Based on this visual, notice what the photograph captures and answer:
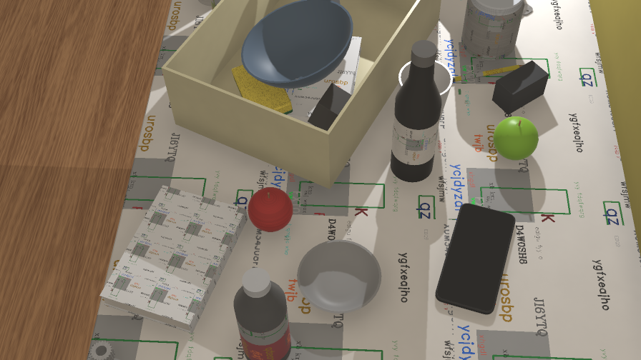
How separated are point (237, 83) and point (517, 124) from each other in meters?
0.404

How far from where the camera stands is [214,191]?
1.162 metres

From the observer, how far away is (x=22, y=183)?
2327 mm

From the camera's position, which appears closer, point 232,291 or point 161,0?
point 232,291

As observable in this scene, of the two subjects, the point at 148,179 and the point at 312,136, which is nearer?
the point at 312,136

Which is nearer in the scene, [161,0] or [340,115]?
[340,115]

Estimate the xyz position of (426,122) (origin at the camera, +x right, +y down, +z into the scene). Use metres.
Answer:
(0.136, -0.074, 1.062)

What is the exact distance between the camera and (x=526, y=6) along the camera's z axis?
1368 mm

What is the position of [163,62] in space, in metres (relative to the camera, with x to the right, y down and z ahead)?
(-0.248, -0.186, 1.314)

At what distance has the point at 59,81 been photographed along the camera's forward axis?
2557mm

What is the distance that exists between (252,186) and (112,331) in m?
0.276

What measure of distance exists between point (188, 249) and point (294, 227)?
5.74 inches

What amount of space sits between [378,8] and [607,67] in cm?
37.4

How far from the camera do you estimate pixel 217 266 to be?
41.86 inches

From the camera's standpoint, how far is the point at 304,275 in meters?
1.064

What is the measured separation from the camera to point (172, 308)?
1.028 meters

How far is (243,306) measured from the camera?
906 millimetres
